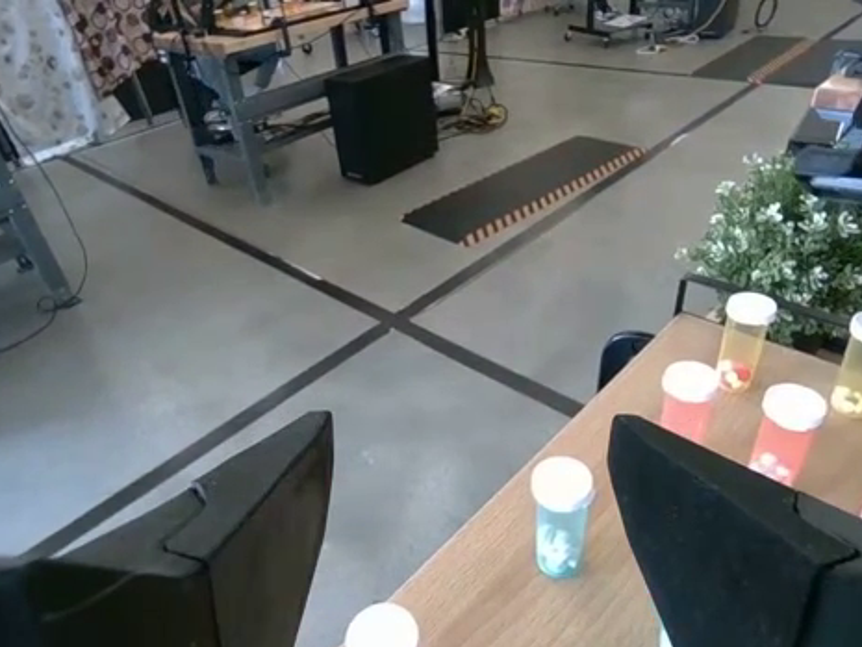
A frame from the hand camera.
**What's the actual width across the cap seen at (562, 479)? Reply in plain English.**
Width-wise, the cap seen at (562, 479) comes in at 1.1 in.

